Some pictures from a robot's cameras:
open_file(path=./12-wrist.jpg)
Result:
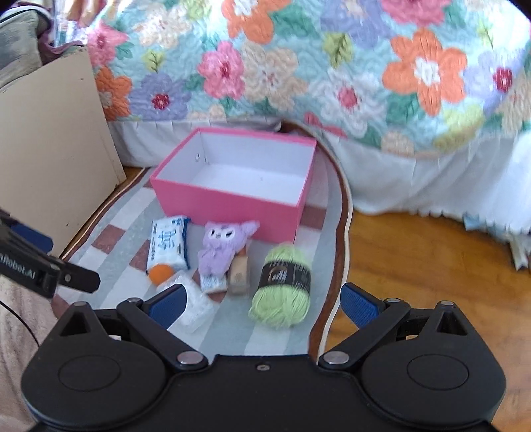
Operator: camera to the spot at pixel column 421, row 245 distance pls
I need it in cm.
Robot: Roughly 46.4 centimetres
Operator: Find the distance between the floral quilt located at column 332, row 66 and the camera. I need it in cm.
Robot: Roughly 35.0 centimetres
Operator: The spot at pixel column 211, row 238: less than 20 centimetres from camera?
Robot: No
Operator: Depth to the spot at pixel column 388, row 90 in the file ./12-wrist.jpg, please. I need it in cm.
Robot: Roughly 31.6 centimetres
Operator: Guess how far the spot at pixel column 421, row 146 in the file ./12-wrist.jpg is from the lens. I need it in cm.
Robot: Roughly 35.6 centimetres
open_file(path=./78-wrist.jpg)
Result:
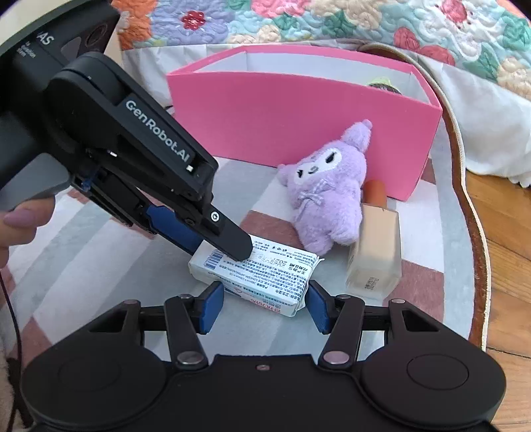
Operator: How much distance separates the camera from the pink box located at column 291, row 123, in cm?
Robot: Roughly 21.8 centimetres
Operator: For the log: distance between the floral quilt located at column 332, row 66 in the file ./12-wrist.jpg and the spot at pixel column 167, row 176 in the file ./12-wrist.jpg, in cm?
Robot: Roughly 38.6 centimetres
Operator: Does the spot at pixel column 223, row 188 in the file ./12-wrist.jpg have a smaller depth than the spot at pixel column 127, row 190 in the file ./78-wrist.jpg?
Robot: No
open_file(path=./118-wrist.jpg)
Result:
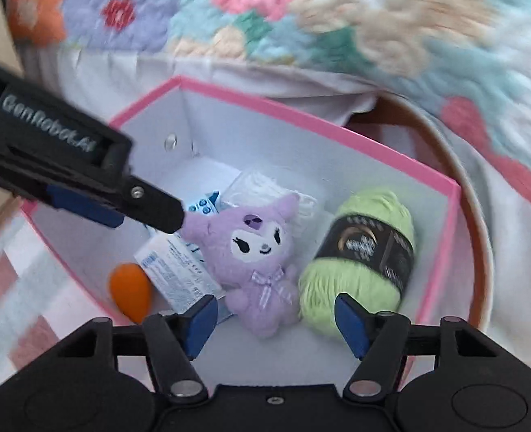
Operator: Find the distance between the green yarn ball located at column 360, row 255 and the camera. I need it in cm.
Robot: Roughly 20.3 centimetres
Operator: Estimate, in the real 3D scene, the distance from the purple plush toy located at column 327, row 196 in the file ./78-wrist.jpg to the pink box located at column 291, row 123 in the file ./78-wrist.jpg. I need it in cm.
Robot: Roughly 9.0 centimetres
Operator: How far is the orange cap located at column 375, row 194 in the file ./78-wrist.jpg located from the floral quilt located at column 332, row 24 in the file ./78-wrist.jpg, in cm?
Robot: Roughly 32.4 centimetres
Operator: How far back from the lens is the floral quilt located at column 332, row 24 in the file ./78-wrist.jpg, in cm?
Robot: Roughly 29.2 centimetres
